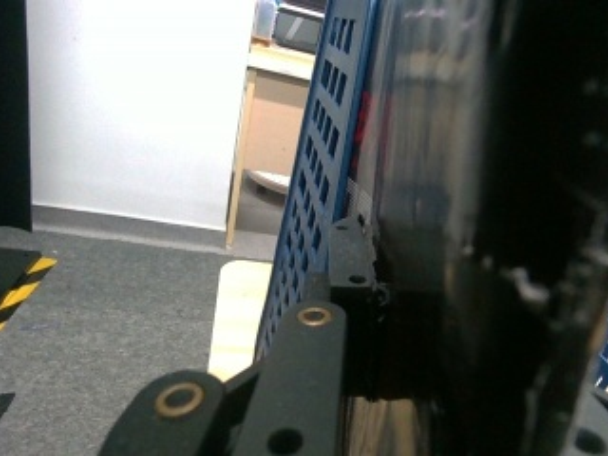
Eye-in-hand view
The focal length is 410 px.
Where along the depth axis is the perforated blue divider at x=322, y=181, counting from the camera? 17 centimetres
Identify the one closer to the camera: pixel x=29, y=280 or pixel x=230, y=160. pixel x=29, y=280
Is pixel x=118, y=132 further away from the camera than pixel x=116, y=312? yes
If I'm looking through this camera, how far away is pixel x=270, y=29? 136 centimetres
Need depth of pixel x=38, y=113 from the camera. 137 centimetres
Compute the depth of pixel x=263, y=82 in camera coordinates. 139 centimetres
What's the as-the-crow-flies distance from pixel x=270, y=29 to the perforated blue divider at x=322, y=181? 135 centimetres
